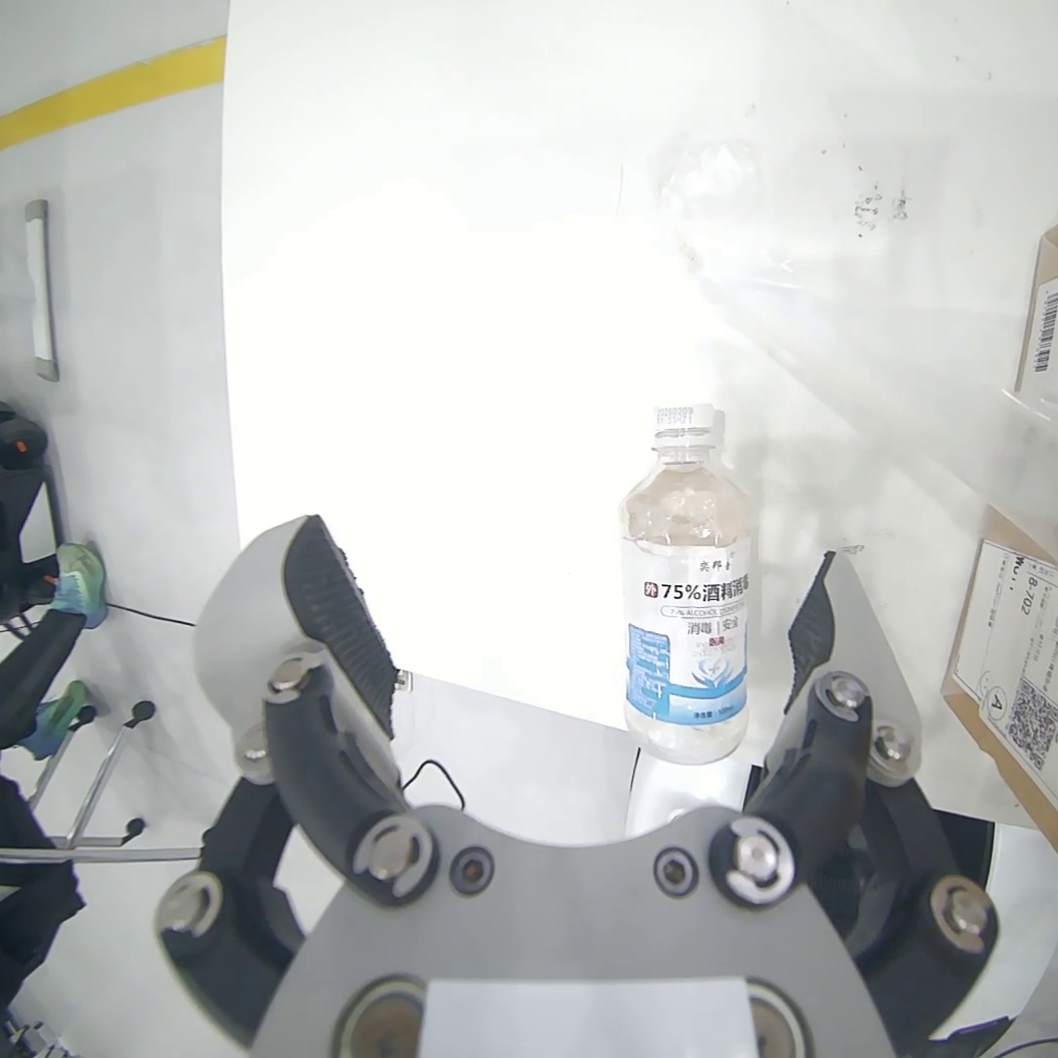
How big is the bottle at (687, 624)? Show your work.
True span: about 17.5 cm
Edge pixels: (687, 406), (687, 763)
Span in the image = 763 - 406 = 357 px
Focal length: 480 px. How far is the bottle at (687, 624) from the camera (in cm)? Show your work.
Depth = focal length * true span / span in the image = 480 * 17.5 / 357 = 23.5 cm
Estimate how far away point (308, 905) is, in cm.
142.4
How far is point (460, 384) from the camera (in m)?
0.294
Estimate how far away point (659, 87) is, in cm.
22.8
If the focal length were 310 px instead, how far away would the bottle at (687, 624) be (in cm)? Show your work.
Depth = focal length * true span / span in the image = 310 * 17.5 / 357 = 15.2 cm
